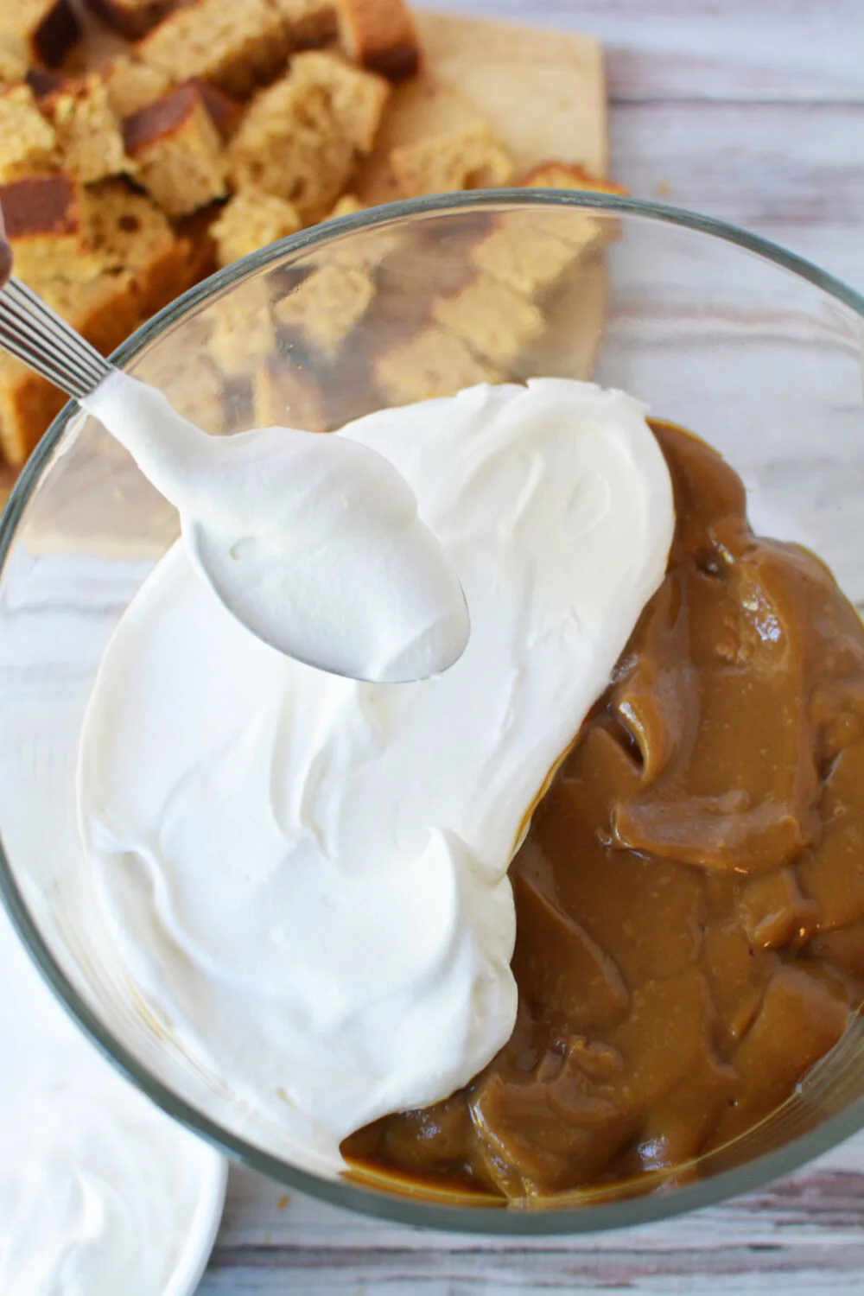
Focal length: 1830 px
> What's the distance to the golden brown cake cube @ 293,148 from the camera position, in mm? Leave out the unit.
522
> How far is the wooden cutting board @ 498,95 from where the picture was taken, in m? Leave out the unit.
0.534
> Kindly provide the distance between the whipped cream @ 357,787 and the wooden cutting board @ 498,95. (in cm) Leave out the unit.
24.2
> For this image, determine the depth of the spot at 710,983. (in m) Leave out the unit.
0.382
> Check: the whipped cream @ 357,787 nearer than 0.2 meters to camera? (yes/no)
No.
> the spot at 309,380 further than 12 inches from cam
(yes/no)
Yes.
